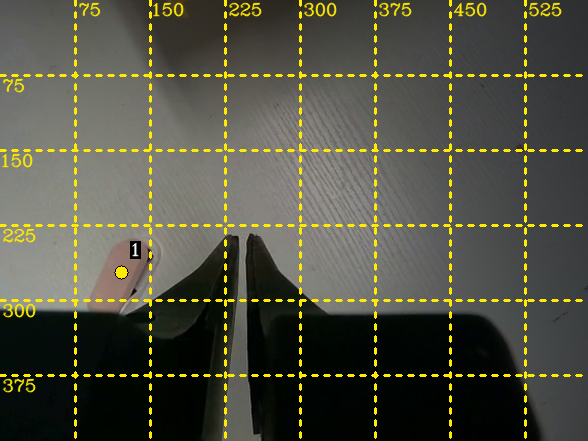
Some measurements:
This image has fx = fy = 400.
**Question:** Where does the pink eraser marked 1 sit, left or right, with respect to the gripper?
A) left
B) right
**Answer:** A) left

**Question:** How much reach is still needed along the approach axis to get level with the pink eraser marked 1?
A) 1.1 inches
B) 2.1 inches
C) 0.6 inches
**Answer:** B) 2.1 inches

